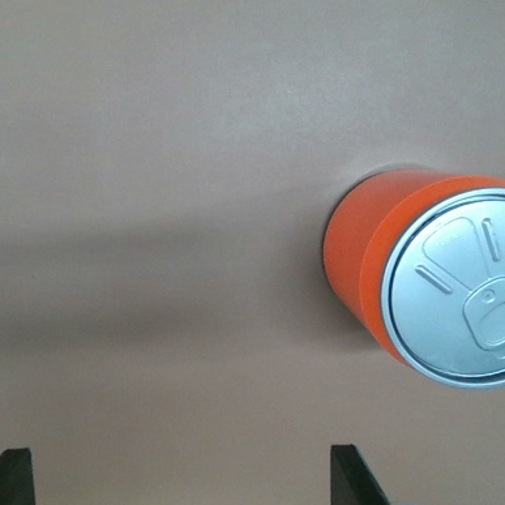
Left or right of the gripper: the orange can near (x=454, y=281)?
right
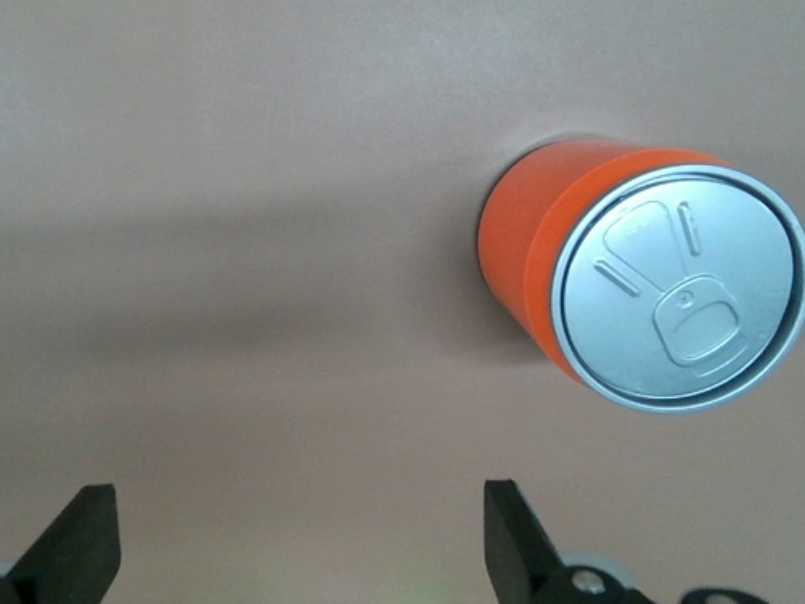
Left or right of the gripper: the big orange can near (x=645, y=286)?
right
